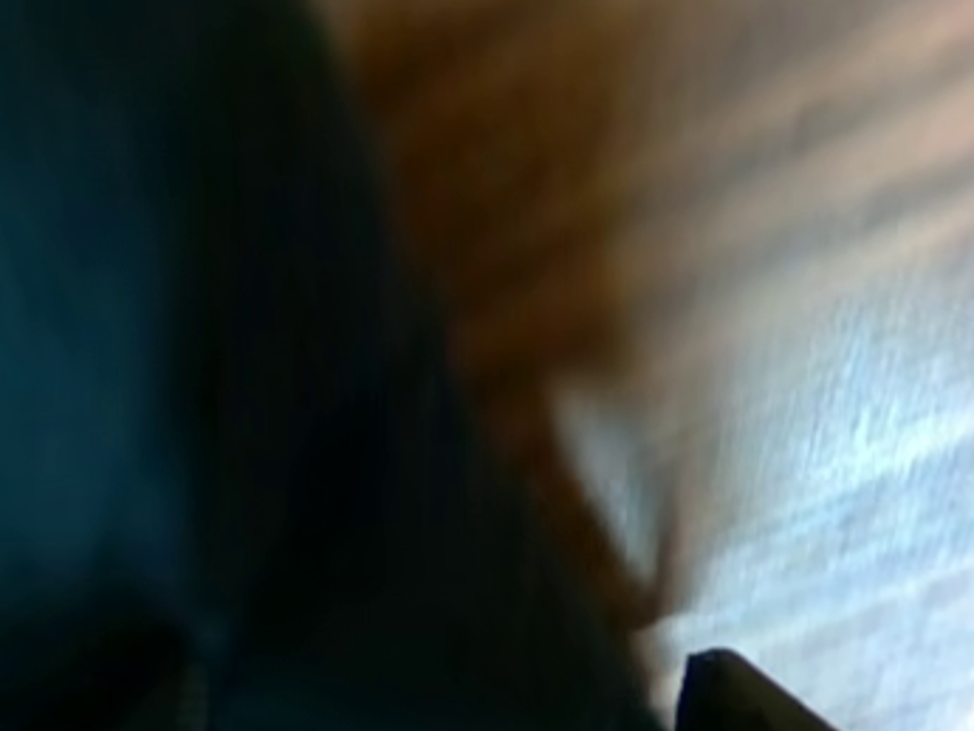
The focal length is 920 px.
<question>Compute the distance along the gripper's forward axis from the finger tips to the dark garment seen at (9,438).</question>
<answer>0.9 centimetres</answer>
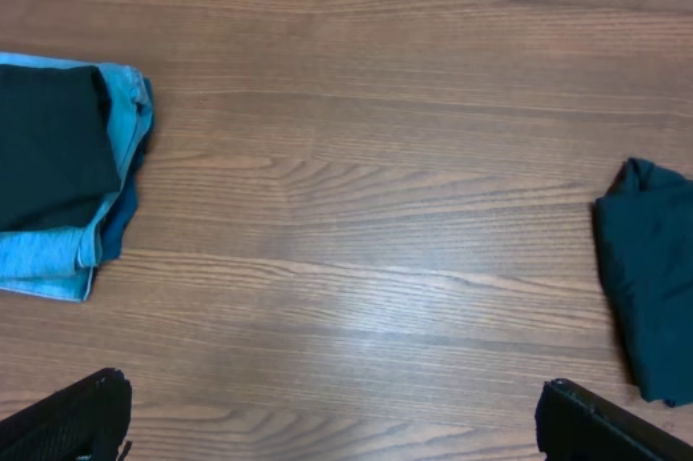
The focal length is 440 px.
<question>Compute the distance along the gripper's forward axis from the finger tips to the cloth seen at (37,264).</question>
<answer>29.6 centimetres</answer>
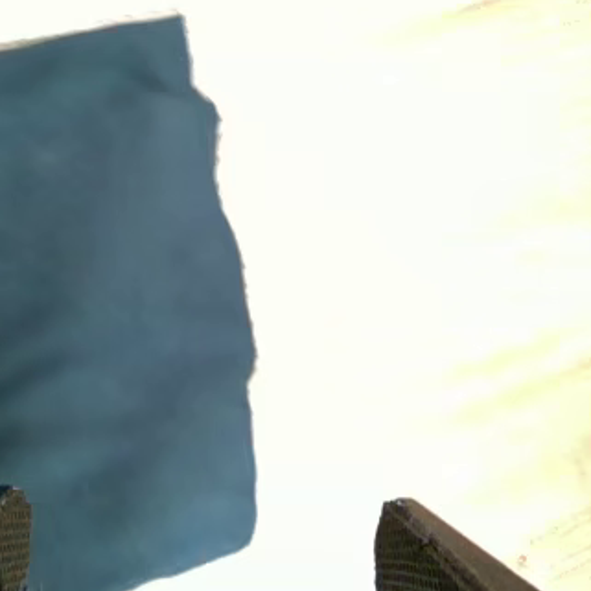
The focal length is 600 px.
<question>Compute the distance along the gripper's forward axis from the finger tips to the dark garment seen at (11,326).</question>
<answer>11.2 centimetres</answer>
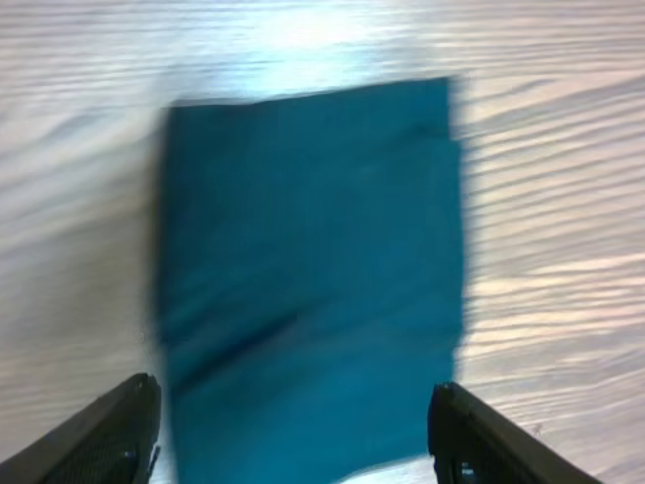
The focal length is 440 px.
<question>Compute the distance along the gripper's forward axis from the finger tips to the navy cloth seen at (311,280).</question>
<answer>13.3 centimetres</answer>
